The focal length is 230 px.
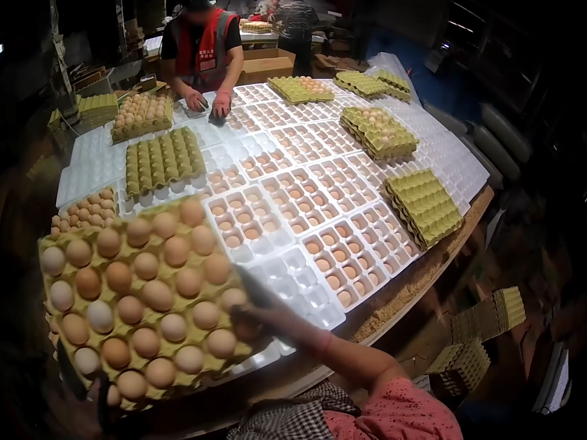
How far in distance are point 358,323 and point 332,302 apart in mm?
225

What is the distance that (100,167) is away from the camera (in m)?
0.665

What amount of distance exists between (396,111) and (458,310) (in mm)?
1651

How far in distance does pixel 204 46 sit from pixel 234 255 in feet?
3.454

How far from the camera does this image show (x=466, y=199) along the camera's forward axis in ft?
3.040

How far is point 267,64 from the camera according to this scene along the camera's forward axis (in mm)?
1838

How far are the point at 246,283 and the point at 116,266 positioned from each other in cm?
19.6

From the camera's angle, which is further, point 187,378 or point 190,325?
point 190,325

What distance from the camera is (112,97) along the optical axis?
0.960m

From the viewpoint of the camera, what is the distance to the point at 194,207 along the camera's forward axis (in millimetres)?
337

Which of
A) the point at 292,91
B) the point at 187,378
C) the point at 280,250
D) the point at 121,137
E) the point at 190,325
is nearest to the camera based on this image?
the point at 187,378

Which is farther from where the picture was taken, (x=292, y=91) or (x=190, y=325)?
(x=292, y=91)

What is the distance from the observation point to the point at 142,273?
26.0cm

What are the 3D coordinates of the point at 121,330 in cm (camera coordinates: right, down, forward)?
(-22.0, 14.7, 20.5)

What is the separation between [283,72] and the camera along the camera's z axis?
193.5 cm

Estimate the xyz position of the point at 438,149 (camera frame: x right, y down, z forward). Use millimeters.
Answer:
(895, -421, 1131)

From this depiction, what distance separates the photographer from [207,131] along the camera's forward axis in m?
0.832

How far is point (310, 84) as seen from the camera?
111.1cm

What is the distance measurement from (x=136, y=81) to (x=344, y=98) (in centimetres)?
295.8

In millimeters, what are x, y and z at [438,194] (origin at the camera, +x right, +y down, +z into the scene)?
(596, -99, 780)

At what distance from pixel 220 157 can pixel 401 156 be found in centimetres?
80.8

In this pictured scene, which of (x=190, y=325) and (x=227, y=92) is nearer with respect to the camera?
(x=190, y=325)

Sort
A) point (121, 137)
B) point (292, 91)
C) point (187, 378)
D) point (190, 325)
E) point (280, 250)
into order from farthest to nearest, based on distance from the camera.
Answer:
point (292, 91) → point (121, 137) → point (280, 250) → point (190, 325) → point (187, 378)
